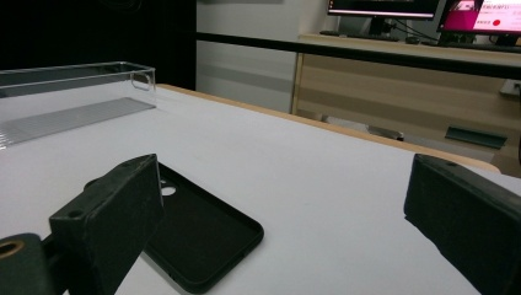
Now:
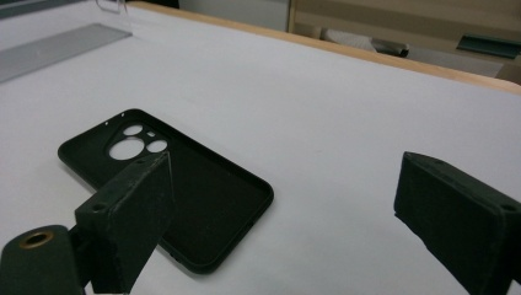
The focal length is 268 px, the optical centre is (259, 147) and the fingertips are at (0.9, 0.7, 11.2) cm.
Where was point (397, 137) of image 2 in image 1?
[384, 198]
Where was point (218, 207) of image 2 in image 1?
[214, 240]
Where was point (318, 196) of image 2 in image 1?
[305, 238]
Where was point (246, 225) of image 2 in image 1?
[237, 256]
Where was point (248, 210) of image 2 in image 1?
[241, 245]
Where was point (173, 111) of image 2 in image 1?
[183, 164]
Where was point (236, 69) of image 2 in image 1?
[240, 137]
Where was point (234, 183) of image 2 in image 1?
[229, 223]
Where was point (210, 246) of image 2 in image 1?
[205, 270]
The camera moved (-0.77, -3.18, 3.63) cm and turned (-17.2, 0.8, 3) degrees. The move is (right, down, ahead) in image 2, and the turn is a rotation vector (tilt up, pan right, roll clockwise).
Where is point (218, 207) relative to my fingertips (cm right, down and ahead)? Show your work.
Same point in image 1: (214, 240)
Lens distortion: small
Without the rotation = (214, 240) rotated by (17.2, -0.8, -3) degrees = (215, 158)
Parallax in y = 158 - 207 = -49 px
Pixels from centre = 158 - 147 = 11 px
Depth = (focal length * move down - pixels from centre * move ahead) / parallax = (268 * (-3.18) - 11 * 3.63) / (-49) = (-852.24 - 39.93) / (-49) = -892.17 / (-49) = 18.2 cm
Right of the camera = (x - centre x) * depth / focal length = (218 - 259) * 18.2 / 268 = -2.8 cm
Down from the camera = (y - centre y) * depth / focal length = (207 - 147) * 18.2 / 268 = 4.1 cm
From the fingertips = (right, down, depth) - fingertips = (-2.8, 4.1, 18.2) - (0.9, 0.7, 11.2) = (-3.7, 3.4, 7.0) cm
Is that point where the fingertips would close? no
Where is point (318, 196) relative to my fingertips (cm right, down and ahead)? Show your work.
Same point in image 1: (305, 238)
Lens distortion: small
Without the rotation = (305, 238) rotated by (17.2, -0.8, -3) degrees = (301, 152)
Parallax in y = 152 - 196 = -44 px
Pixels from centre = 152 - 147 = 5 px
Depth = (focal length * move down - pixels from centre * move ahead) / parallax = (268 * (-3.18) - 5 * 3.63) / (-44) = (-852.24 - 18.15) / (-44) = -870.39 / (-44) = 19.8 cm
Right of the camera = (x - centre x) * depth / focal length = (318 - 259) * 19.8 / 268 = 4.4 cm
Down from the camera = (y - centre y) * depth / focal length = (196 - 147) * 19.8 / 268 = 3.6 cm
From the fingertips = (right, down, depth) - fingertips = (4.4, 3.6, 19.8) - (0.9, 0.7, 11.2) = (3.5, 2.9, 8.6) cm
Is that point where the fingertips would close? no
